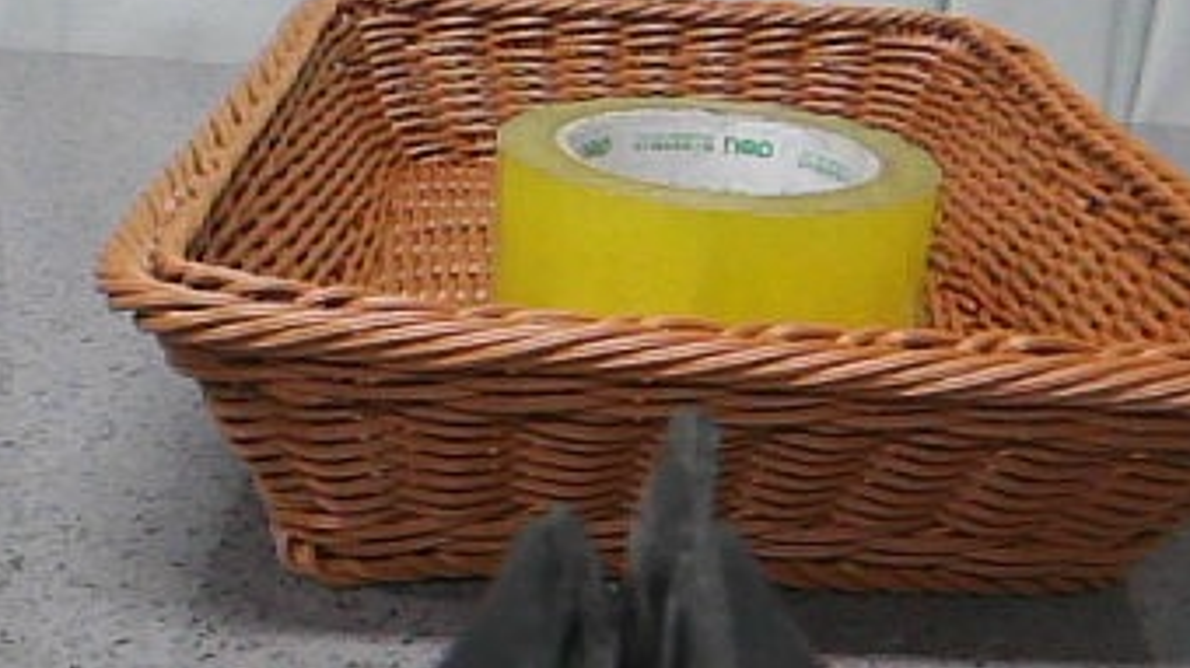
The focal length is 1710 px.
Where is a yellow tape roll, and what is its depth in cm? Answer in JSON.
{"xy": [645, 204], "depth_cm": 38.1}
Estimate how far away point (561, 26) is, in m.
0.60
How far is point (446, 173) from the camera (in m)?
0.59
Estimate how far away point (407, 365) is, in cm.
29.0
